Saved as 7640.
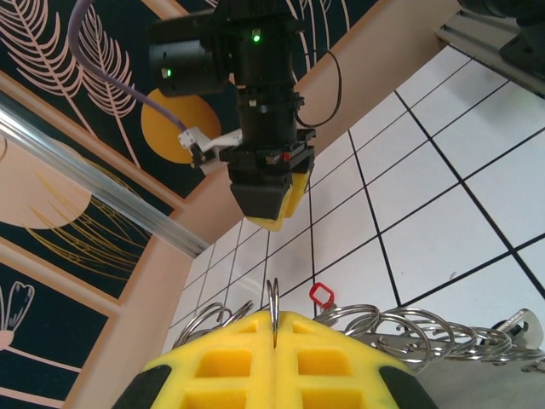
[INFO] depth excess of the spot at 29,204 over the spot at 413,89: 7 in
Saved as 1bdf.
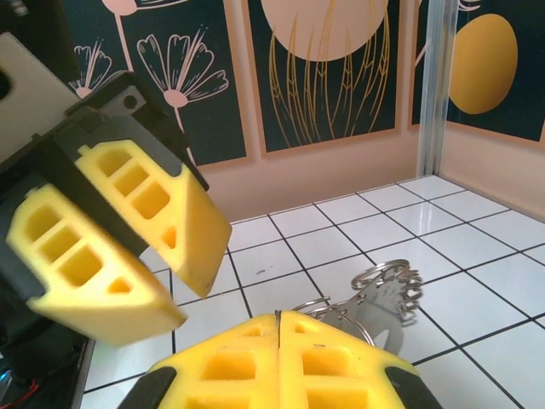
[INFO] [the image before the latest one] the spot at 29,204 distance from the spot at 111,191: 7 in
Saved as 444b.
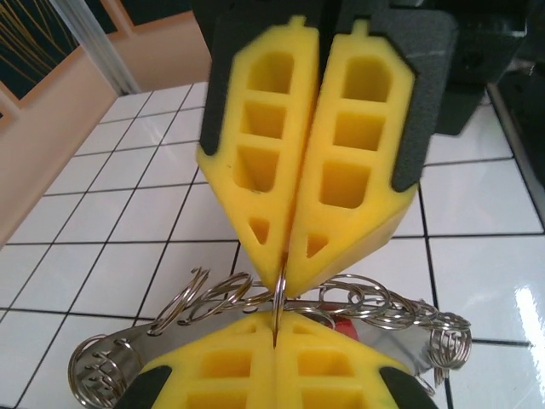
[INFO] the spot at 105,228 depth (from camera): 19 in
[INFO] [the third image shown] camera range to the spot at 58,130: 26 in
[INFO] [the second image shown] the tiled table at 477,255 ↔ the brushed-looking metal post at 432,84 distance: 17 in
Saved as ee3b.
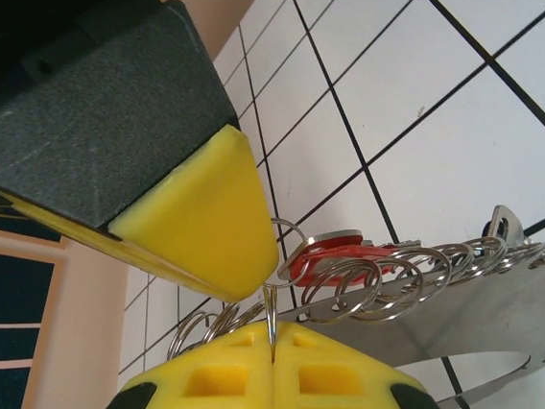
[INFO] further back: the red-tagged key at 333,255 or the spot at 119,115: the red-tagged key at 333,255
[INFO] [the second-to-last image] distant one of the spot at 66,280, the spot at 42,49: the spot at 42,49
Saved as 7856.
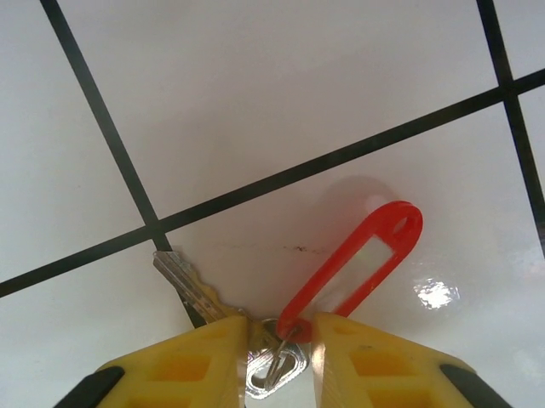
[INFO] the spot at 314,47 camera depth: 3 in
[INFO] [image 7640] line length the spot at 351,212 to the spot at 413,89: 9 in
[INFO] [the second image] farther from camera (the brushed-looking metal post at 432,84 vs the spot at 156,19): the brushed-looking metal post at 432,84
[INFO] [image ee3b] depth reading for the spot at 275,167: 15 in
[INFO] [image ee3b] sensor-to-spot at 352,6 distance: 14 in
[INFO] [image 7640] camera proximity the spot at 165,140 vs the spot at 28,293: the spot at 28,293
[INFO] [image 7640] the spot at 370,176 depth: 18 in
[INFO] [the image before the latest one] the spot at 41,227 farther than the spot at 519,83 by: 18 in
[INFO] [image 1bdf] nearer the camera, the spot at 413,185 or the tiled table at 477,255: the tiled table at 477,255
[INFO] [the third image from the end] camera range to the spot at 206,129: 3 in
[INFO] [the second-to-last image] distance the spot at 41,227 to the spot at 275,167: 20 in
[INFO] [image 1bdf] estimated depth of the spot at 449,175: 31 in
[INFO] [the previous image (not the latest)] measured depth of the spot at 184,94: 3 in
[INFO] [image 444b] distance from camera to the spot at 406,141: 3 in
